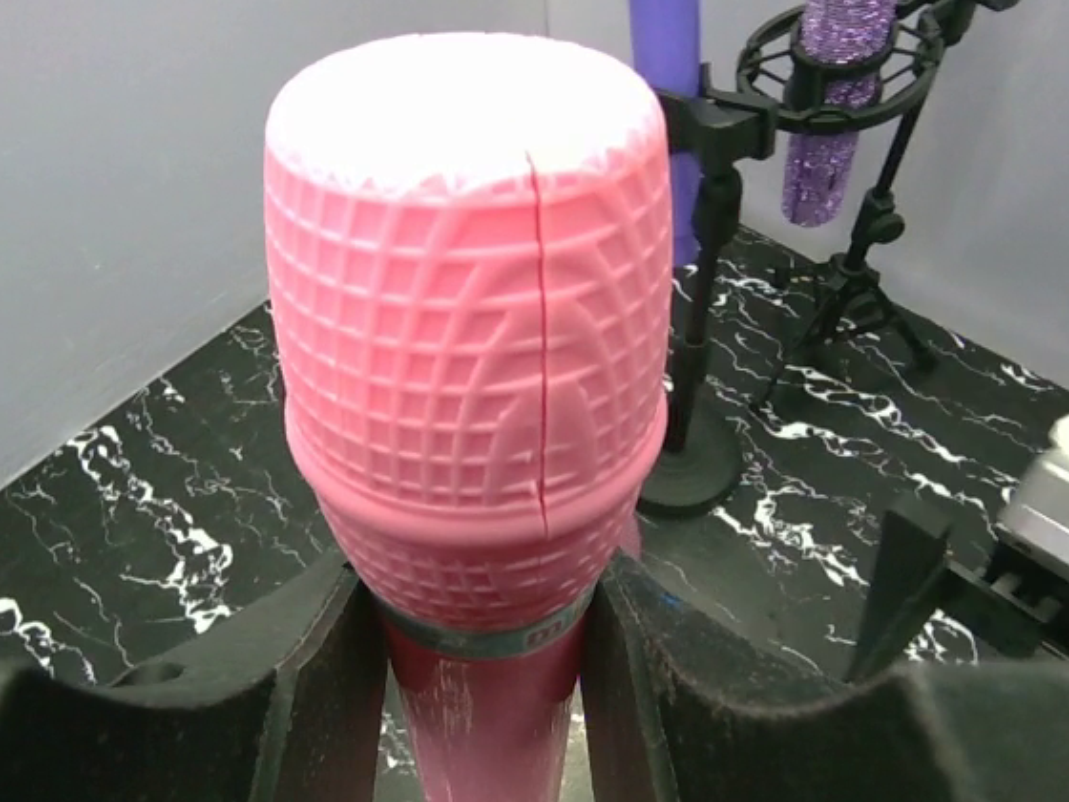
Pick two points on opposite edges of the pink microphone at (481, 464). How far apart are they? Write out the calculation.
Real size ≈ 4.0 cm
Edge pixels: (296, 464), (651, 464)
Size in pixels = 651 - 296 = 355 px
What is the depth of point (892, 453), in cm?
58.8
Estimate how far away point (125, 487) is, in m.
0.639
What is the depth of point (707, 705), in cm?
6.0
